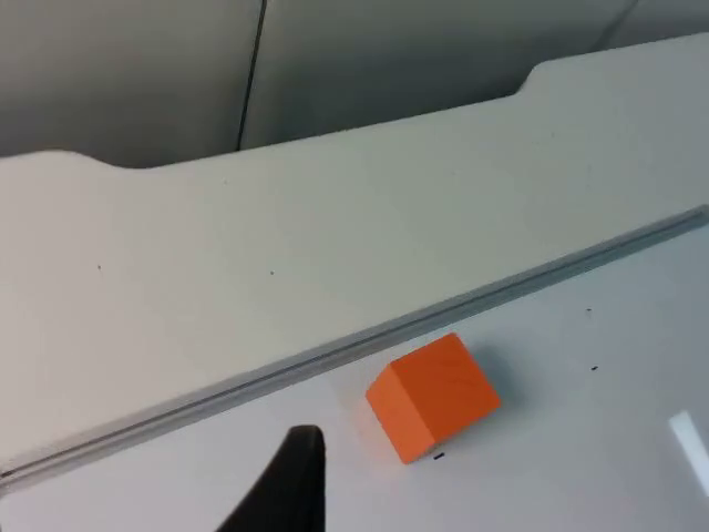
- In this photo, does the spot at (124, 21) lie less than 260 millimeters from the point the shot was taken from?
= No.
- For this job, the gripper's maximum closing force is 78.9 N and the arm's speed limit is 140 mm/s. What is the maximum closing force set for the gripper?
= 78.9 N
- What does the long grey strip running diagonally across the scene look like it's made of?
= Metal, possibly aluminium
- quick q: the spot at (95, 144) farther from cam than the orange cube near (431, 397)?
= Yes.
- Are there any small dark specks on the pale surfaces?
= Yes, a few small dark specks are scattered across them.
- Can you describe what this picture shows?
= An orange block sits on a pale surface beside a long grey strip, with another pale panel and grey panels beyond it and a dark gripper tip poking in from the bottom edge.
- Is the spot at (510, 239) further away from the camera than the spot at (98, 278)?
= Yes.
